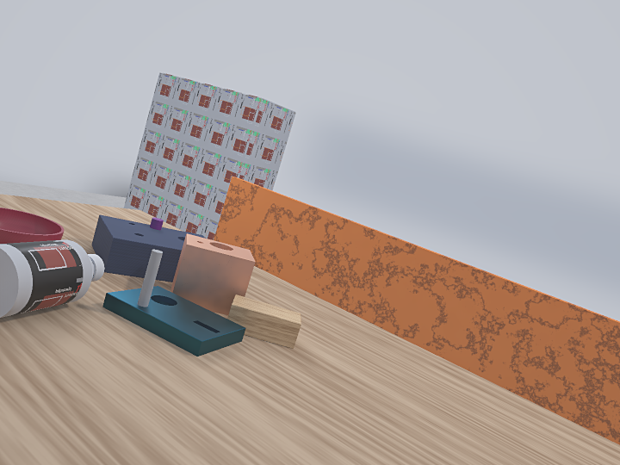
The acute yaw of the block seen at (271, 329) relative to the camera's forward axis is 86 deg.
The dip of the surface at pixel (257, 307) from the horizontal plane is 2 deg.
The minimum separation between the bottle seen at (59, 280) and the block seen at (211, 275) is 9.1 cm.
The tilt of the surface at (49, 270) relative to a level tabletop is 59 deg.
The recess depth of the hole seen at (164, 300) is 0.6 cm.
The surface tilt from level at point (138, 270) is 90 deg.
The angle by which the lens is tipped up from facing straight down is 82 deg.
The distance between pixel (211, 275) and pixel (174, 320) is 11.3 cm.
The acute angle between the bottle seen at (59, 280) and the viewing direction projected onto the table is 17 deg.
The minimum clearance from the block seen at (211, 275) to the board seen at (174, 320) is 1.0 cm.
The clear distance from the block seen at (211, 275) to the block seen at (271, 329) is 1.0 cm.
